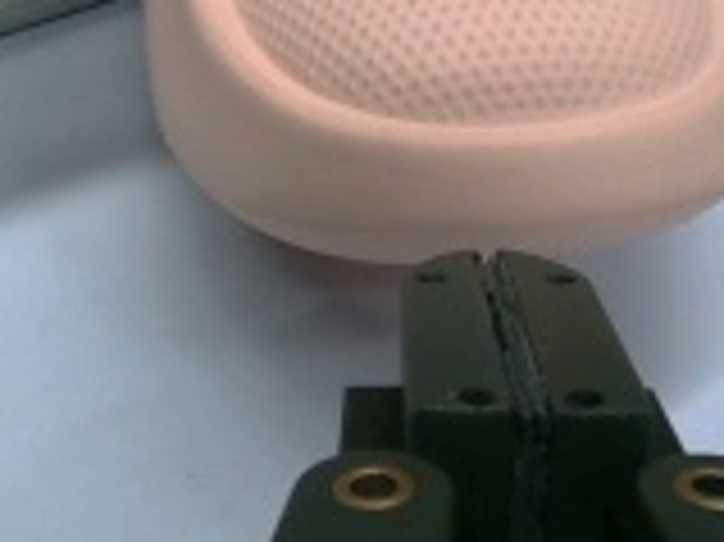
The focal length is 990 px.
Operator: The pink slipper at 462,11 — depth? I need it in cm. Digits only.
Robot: 13.0
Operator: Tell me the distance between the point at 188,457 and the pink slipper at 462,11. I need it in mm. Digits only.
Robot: 72
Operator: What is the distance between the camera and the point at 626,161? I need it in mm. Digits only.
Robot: 127
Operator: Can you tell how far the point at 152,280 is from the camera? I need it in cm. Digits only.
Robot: 16.0
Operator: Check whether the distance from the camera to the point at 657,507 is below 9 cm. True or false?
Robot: True.
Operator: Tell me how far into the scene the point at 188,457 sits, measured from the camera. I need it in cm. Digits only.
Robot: 14.2
